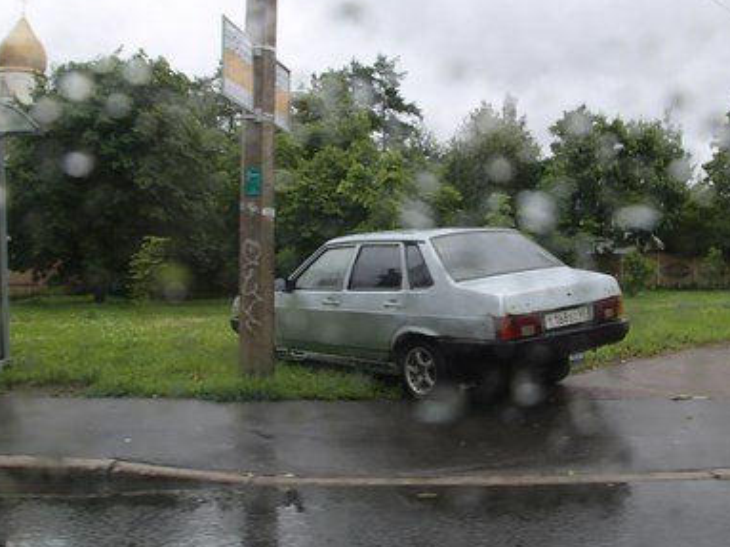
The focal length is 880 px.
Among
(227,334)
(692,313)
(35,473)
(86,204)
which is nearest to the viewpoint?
(35,473)

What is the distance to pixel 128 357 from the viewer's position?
1062cm

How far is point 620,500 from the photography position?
4.96 metres

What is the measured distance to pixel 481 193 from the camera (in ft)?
131

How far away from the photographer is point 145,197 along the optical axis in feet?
97.9

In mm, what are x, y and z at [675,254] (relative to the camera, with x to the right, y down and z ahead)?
(14768, -892, 40778)

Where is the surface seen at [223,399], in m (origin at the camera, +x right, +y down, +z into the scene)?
(-1.25, 1.12, 8.08)

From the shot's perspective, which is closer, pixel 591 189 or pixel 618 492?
pixel 618 492

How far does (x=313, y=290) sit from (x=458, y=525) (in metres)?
4.84

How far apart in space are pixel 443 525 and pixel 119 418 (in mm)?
3712

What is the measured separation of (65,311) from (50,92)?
31.1 ft

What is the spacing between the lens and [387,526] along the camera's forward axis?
4715mm

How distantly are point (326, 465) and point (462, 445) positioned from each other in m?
1.04

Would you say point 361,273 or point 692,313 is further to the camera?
point 692,313

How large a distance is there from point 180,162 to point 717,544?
27.5 metres

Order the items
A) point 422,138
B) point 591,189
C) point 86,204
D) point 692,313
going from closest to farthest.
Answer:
point 692,313, point 86,204, point 591,189, point 422,138

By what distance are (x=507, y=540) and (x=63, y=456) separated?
10.8 feet

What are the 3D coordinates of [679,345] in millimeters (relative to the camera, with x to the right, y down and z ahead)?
(4041, 934, 11069)

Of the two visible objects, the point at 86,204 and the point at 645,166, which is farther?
the point at 645,166

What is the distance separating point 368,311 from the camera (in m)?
8.44

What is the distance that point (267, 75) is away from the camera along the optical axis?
27.7 ft

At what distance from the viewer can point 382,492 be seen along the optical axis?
5.37m

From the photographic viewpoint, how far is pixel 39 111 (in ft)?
97.7
